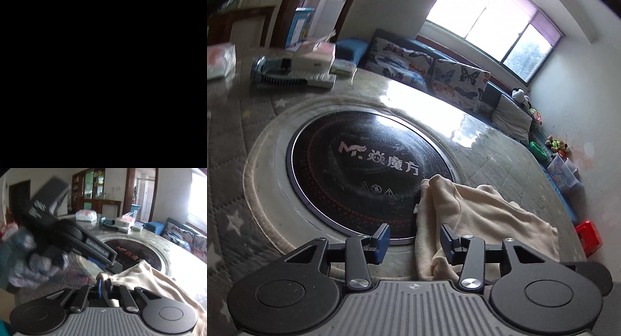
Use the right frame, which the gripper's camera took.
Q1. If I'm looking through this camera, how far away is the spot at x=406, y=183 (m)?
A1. About 0.242 meters from the camera.

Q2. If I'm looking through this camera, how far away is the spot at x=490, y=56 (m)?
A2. About 2.282 meters from the camera.

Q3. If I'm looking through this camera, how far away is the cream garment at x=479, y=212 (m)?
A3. About 0.216 meters from the camera.

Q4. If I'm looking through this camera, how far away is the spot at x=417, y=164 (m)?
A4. About 0.279 meters from the camera.

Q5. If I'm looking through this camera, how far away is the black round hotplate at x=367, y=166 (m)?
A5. About 0.233 meters from the camera.

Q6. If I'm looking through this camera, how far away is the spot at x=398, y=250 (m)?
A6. About 0.176 meters from the camera.

